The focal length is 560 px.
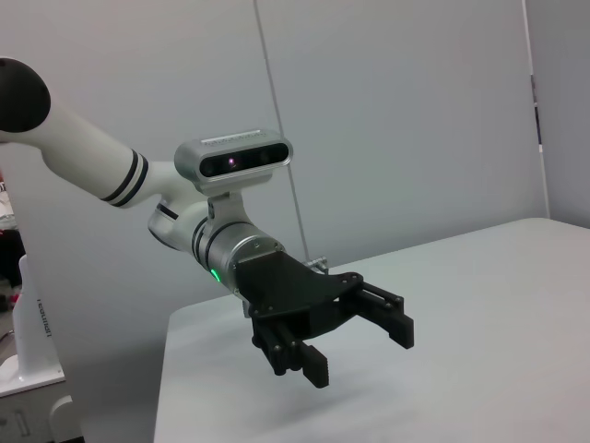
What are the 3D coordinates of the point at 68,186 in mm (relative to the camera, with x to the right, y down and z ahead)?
(-348, -54, 841)

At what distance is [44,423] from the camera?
1144 millimetres

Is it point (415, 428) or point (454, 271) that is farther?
point (454, 271)

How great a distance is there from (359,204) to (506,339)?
0.394 m

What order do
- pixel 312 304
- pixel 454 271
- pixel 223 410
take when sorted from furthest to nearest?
1. pixel 454 271
2. pixel 223 410
3. pixel 312 304

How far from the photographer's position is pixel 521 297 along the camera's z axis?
0.664m

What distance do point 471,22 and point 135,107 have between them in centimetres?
53.2

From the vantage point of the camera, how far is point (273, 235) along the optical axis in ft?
2.997

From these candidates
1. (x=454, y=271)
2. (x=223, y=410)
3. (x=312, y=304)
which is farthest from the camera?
(x=454, y=271)

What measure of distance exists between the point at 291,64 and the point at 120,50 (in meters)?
0.252

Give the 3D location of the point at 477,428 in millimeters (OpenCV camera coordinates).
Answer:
(144, 167, 458)

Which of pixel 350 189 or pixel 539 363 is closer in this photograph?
pixel 539 363

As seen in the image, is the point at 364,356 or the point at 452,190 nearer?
the point at 364,356

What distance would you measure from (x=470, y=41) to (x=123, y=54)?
0.531 meters

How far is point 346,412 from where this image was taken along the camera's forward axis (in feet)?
1.705

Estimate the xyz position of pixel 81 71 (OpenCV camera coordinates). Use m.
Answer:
(-0.320, -0.220, 0.820)

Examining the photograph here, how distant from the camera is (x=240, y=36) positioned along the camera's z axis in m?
0.840

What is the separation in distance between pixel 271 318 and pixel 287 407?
0.531ft

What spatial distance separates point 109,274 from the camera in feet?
2.877

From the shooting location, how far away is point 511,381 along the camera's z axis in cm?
49.9

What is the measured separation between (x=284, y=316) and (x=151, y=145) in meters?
0.516

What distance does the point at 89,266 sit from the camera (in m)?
0.870

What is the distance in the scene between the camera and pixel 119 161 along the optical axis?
1.883ft
